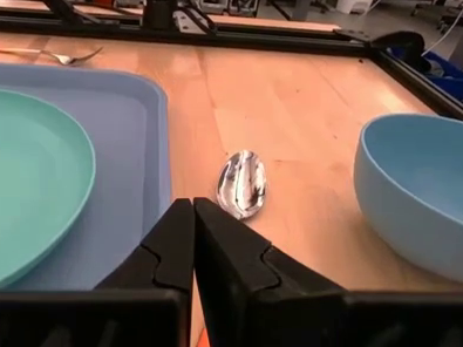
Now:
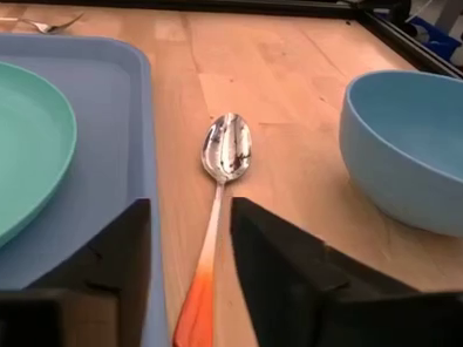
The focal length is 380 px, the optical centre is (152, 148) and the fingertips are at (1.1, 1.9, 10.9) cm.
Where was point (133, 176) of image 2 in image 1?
[149, 211]
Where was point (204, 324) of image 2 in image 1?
out of view
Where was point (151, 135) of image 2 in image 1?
[168, 171]
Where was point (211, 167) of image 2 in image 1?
[226, 204]
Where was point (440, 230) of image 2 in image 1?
[452, 275]
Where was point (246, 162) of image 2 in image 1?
[261, 200]
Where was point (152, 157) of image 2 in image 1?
[169, 194]
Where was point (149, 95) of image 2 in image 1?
[166, 130]
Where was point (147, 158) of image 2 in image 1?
[163, 195]
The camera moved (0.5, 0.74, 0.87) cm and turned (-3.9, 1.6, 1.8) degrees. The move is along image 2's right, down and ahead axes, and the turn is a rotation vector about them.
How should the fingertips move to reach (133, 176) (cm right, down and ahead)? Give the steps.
In image 1: (149, 211)
Lens distortion: small
Corrected for the turn = (149, 211) rotated by (3.9, -1.6, -1.8) degrees = (140, 185)
Shift in y = 185 - 176 = 9 px, too small to triangulate
Depth by eye ≈ 29.0 cm
Right of the camera = (x - centre x) · depth / focal length = (133 - 152) · 29.0 / 380 = -1.4 cm
Down from the camera = (y - centre y) · depth / focal length = (176 - 148) · 29.0 / 380 = 2.1 cm
From the fingertips = (right, down, depth) - fingertips = (-1.4, 2.1, 29.0) - (1.1, 1.9, 10.9) = (-2.5, 0.2, 18.1) cm
Would closing now pinch that exact spot? no
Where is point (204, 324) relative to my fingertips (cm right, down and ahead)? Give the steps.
In image 1: out of view, so can't triangulate
Depth by eye ≈ 21.1 cm
Right of the camera = (x - centre x) · depth / focal length = (204 - 152) · 21.1 / 380 = 2.9 cm
Down from the camera = (y - centre y) · depth / focal length = (324 - 148) · 21.1 / 380 = 9.8 cm
From the fingertips = (right, down, depth) - fingertips = (2.9, 9.8, 21.1) - (1.1, 1.9, 10.9) = (1.8, 7.9, 10.2) cm
Would closing now pinch that exact spot? no
